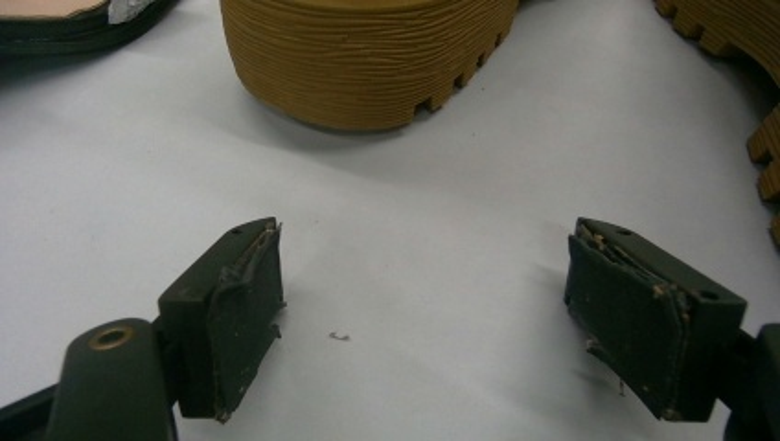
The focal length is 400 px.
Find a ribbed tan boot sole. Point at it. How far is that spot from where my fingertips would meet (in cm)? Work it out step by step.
Where the fingertips would meet: pixel (420, 243), depth ~ 11.2 cm
Ribbed tan boot sole: pixel (348, 61), depth ~ 11.5 cm
Forward = object depth - fingertip depth = 11.5 - 11.2 = 0.3 cm
Right of the fingertips ~ -2.1 cm
Down from the fingertips ~ -5.2 cm
Distance = sqrt(forward**2 + right**2 + down**2) = sqrt(0.3**2 + (-2.1)**2 + (-5.2)**2) = 5.6 cm
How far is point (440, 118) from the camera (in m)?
0.15
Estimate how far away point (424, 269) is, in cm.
11.1
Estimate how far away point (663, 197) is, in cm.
12.4
